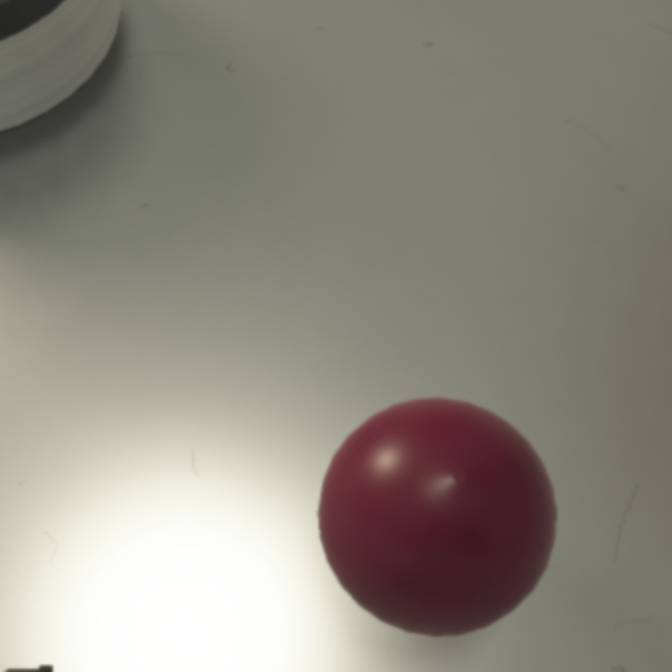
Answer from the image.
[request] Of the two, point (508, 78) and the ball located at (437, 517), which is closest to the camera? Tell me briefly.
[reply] The nearer one is the ball located at (437, 517).
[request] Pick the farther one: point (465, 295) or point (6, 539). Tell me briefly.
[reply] Point (465, 295) is further.
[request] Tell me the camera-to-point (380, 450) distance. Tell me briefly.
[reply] Depth: 0.156 meters.
